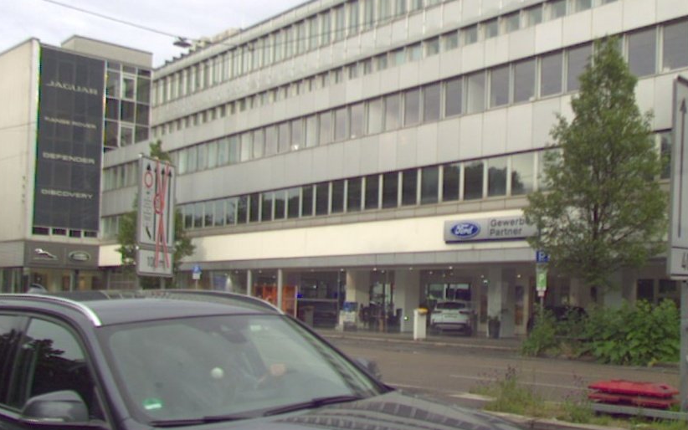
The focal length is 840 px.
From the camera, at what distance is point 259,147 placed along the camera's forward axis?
161ft

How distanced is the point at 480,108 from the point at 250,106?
23.2m

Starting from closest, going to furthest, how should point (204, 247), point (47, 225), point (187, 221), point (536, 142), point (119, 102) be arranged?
point (187, 221) → point (536, 142) → point (204, 247) → point (47, 225) → point (119, 102)

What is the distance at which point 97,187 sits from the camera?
62373mm

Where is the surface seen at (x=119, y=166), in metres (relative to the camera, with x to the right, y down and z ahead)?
(-16.03, -3.32, 60.23)

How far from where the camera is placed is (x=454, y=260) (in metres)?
33.9

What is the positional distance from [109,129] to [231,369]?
62.8 m

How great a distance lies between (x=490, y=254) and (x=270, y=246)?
50.5 ft

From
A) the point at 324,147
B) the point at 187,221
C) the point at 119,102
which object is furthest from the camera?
the point at 119,102

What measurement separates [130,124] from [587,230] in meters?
46.9

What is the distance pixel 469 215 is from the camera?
33.5 meters

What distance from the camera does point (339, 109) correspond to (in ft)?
134

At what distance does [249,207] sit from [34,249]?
2062 cm

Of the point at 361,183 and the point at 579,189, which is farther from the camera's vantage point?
the point at 361,183

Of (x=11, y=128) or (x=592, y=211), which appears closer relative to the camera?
(x=592, y=211)

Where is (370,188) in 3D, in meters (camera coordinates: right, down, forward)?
(1.32, -1.23, 41.53)

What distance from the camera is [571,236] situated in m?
25.8

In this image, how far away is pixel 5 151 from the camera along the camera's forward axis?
6224 cm

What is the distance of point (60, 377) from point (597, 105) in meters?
23.3

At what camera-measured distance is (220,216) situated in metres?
54.8

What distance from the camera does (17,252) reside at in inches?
2329

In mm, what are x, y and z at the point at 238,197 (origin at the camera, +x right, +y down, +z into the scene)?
(-5908, -943, 47302)

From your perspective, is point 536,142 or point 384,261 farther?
point 384,261
